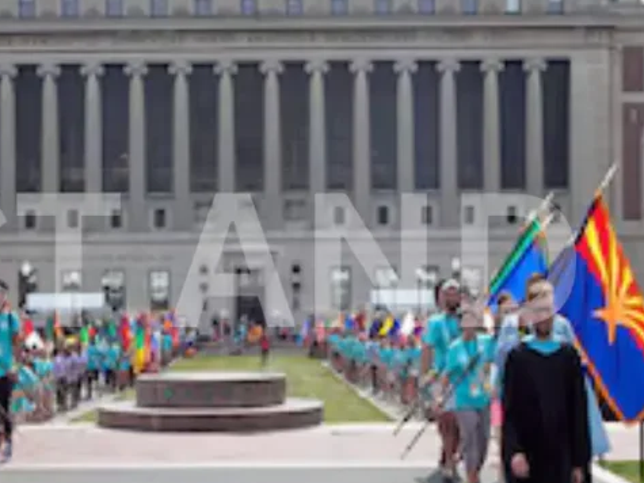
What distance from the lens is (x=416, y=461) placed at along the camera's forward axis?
77.0 feet

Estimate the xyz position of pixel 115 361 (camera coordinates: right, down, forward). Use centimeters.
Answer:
(-540, 314, 4418)

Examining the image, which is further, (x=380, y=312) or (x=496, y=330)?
(x=380, y=312)

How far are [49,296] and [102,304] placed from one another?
10.4 ft

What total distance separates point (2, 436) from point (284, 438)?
5.68 metres

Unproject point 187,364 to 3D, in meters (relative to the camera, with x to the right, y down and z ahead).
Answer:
(-4.83, 4.42, 60.76)

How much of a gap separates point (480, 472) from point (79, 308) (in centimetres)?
5793

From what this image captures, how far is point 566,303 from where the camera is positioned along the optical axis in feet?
62.9

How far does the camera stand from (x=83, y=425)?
3116 cm

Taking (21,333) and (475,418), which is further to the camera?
(21,333)

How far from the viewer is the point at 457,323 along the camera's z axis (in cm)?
1986

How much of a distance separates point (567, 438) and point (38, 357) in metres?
23.0

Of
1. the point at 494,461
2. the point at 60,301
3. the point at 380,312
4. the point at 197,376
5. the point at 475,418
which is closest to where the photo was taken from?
the point at 475,418

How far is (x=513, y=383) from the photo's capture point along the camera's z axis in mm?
12227

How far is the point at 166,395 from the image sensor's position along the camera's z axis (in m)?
29.8

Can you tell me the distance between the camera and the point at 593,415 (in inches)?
644

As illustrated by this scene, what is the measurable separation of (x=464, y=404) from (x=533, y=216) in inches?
164

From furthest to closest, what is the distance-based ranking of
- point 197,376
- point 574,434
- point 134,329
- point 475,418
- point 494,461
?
point 134,329
point 197,376
point 494,461
point 475,418
point 574,434

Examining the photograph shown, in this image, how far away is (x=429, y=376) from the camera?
2022 cm

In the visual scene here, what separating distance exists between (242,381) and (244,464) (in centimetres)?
669

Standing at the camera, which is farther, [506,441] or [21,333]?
[21,333]

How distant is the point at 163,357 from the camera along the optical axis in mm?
56903

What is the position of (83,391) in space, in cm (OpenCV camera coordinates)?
(-616, 387, 4349)
